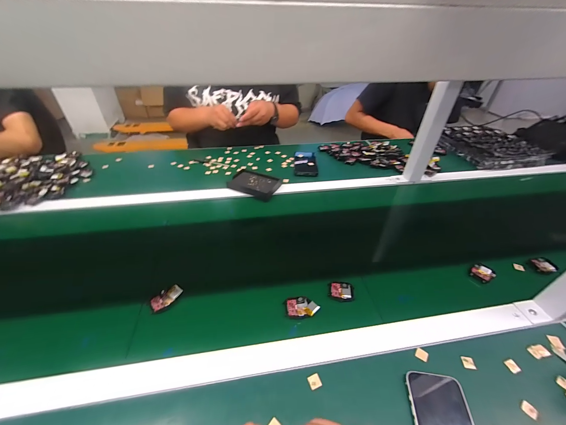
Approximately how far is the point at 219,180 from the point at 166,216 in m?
0.212

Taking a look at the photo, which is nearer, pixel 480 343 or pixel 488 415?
pixel 488 415

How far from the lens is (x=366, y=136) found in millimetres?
1366

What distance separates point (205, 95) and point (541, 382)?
110.2 cm

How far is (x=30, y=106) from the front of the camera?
89.4 centimetres

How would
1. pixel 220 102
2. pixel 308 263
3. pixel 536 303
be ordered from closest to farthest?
pixel 536 303 < pixel 308 263 < pixel 220 102

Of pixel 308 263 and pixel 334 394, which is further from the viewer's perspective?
pixel 308 263

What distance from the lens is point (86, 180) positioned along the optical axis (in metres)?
0.731

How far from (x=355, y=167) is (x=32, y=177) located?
95.5 cm

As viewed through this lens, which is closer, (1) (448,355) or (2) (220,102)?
(1) (448,355)

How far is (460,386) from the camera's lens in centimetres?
33.2

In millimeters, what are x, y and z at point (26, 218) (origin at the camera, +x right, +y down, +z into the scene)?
(-658, 16, 627)

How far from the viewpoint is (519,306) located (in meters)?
0.436

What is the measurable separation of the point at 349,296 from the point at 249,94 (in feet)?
2.703

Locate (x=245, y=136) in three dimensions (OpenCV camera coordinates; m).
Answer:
(-0.159, -0.318, 1.026)

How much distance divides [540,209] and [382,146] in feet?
2.021

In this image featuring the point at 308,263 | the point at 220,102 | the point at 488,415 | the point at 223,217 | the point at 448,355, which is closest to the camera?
the point at 488,415

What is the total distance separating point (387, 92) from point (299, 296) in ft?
3.564

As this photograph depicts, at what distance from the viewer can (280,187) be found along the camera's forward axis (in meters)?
0.712

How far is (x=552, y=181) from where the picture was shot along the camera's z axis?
2.845 feet

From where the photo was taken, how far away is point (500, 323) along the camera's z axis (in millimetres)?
402

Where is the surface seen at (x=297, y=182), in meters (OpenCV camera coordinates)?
(0.045, -0.090, 0.746)

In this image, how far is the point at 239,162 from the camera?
844 millimetres
